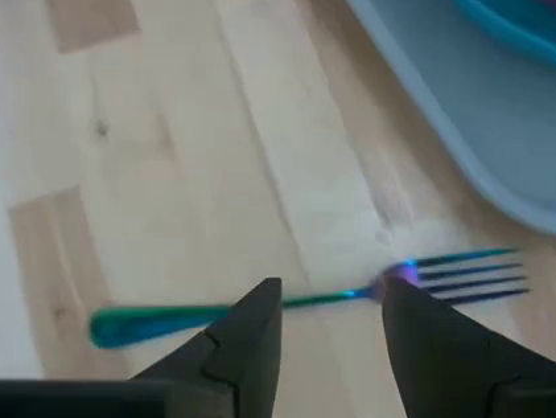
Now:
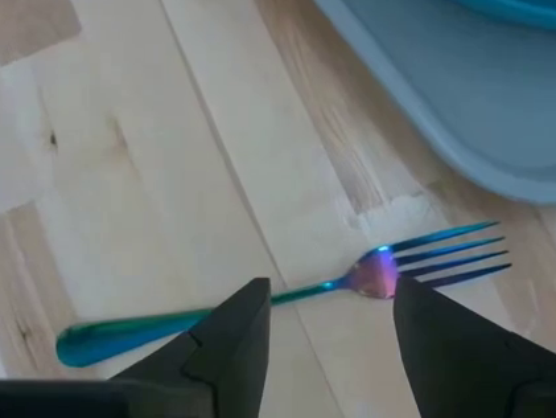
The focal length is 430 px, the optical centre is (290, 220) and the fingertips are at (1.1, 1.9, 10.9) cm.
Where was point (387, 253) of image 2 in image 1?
[411, 268]
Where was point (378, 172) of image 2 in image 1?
[407, 191]
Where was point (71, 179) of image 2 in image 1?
[116, 169]
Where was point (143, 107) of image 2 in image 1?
[190, 108]
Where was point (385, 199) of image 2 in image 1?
[412, 216]
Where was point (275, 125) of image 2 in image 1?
[313, 135]
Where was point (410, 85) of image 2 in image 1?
[445, 111]
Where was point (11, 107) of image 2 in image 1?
[64, 95]
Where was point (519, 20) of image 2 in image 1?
[553, 62]
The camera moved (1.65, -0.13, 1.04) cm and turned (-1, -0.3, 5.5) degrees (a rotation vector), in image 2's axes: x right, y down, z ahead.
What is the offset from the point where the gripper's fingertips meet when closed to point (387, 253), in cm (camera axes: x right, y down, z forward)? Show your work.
Same point in image 1: (411, 268)
Lens distortion: small
Corrected for the turn = (411, 268) rotated by (1, 0.3, -5.5) degrees = (417, 249)
Shift in x = 417 - 387 = 30 px
Pixels from centre = 417 - 290 = 127 px
Depth = (focal length · move right - pixels from centre · move ahead) / shift = (430 · 1.65 - 127 · 1.04) / 30 = (709.5 - 132.08) / 30 = 577.42 / 30 = 19.2 cm
Right of the camera = (x - centre x) · depth / focal length = (387 - 290) · 19.2 / 430 = 4.3 cm
Down from the camera = (y - centre y) · depth / focal length = (253 - 220) · 19.2 / 430 = 1.5 cm
From the fingertips = (right, down, depth) - fingertips = (4.3, 1.5, 19.2) - (1.1, 1.9, 10.9) = (3.2, -0.4, 8.3) cm
Between the fingers? no
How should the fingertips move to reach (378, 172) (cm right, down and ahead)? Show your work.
Same point in image 1: (407, 191)
Lens distortion: small
Corrected for the turn = (407, 191) rotated by (1, 0.3, -5.5) degrees = (406, 172)
Shift in x = 406 - 378 = 28 px
Pixels from centre = 406 - 290 = 116 px
Depth = (focal length · move right - pixels from centre · move ahead) / shift = (430 · 1.65 - 116 · 1.04) / 28 = (709.5 - 120.64) / 28 = 588.86 / 28 = 21.0 cm
Right of the camera = (x - centre x) · depth / focal length = (378 - 290) · 21.0 / 430 = 4.3 cm
Down from the camera = (y - centre y) · depth / focal length = (172 - 220) · 21.0 / 430 = -2.3 cm
From the fingertips = (right, down, depth) - fingertips = (4.3, -2.3, 21.0) - (1.1, 1.9, 10.9) = (3.2, -4.2, 10.1) cm
Between the fingers? no
